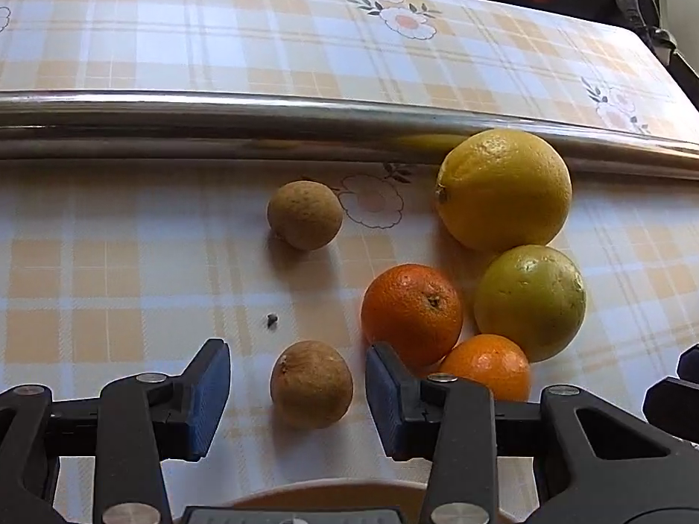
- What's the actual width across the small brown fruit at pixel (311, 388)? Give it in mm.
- 27 mm
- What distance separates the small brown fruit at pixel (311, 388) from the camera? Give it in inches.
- 6.6 in
